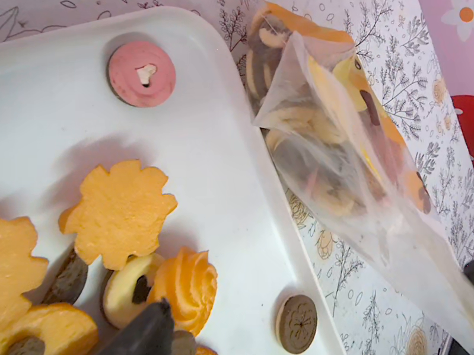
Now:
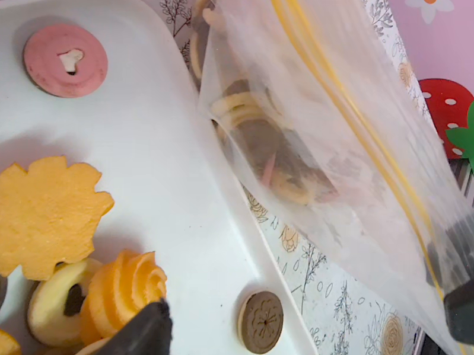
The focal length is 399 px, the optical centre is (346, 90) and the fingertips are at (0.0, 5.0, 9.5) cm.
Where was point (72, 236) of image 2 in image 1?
[142, 232]
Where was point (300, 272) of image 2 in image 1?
[333, 279]
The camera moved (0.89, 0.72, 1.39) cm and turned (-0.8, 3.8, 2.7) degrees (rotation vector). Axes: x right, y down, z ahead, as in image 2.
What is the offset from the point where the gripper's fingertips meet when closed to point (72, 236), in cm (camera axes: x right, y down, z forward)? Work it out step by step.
Same point in image 1: (142, 232)
Lens distortion: small
Corrected for the turn = (142, 232) rotated by (0.8, -3.8, -2.7) degrees = (116, 241)
Disparity in x = 116 - 72 = 44 px
Pixels from centre = 116 - 346 = -230 px
Depth = (focal length * move right - pixels from centre * move ahead) / disparity = (399 * 0.89 - (-230) * 1.39) / 44 = (355.11 - (-319.7)) / 44 = 674.81 / 44 = 15.3 cm
Right of the camera ~ -10.5 cm
Down from the camera ~ 5.2 cm
From the fingertips = (right, down, depth) - fingertips = (-10.5, 5.2, 15.3) - (0.0, 5.0, 9.5) = (-10.5, 0.2, 5.8) cm
Between the fingers? no
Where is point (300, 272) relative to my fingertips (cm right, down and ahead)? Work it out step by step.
Same point in image 1: (333, 279)
Lens distortion: small
Corrected for the turn = (333, 279) rotated by (0.8, -3.8, -2.7) degrees = (315, 274)
Disparity in x = 315 - 300 = 15 px
Pixels from centre = 315 - 346 = -31 px
Depth = (focal length * move right - pixels from centre * move ahead) / disparity = (399 * 0.89 - (-31) * 1.39) / 15 = (355.11 - (-43.09)) / 15 = 398.2 / 15 = 26.5 cm
Right of the camera ~ -3.0 cm
Down from the camera ~ 11.3 cm
From the fingertips = (right, down, depth) - fingertips = (-3.0, 11.3, 26.5) - (0.0, 5.0, 9.5) = (-3.0, 6.3, 17.0) cm
Between the fingers? no
